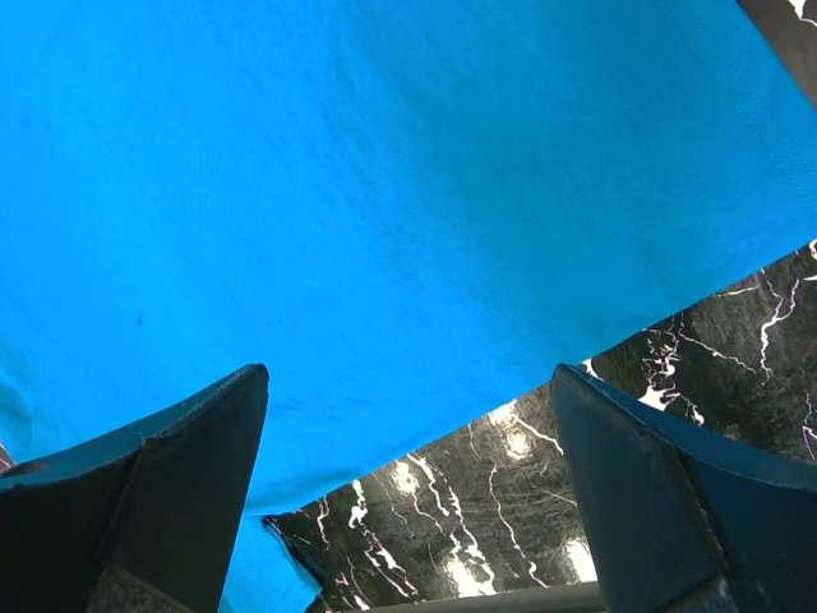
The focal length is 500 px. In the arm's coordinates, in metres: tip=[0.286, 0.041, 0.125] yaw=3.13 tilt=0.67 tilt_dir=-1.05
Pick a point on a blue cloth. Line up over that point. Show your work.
Blue cloth: pixel (412, 204)
Spot straight below the gripper: (494, 287)
Error right in the picture ≈ -0.041 m
Error up in the picture ≈ 0.040 m
Picture right, in the arm's axes = (cos(yaw), sin(yaw)) = (cos(3.13), sin(3.13)) = (-1.000, 0.012)
Picture up, in the arm's axes = (-sin(yaw), cos(yaw)) = (-0.012, -1.000)
Move = error right × picture right + error up × picture up = -0.041 × (-1.000, 0.012) + 0.040 × (-0.012, -1.000) = (0.041, -0.040) m
New position = tip + move = (0.286, 0.041) + (0.041, -0.040) = (0.327, 0.001) m
Distance to move = √(0.041² + (-0.040)²) = 0.057 m
Lined up before the move (within 0.02 m)? 0.057 ≥ 0.02, so no
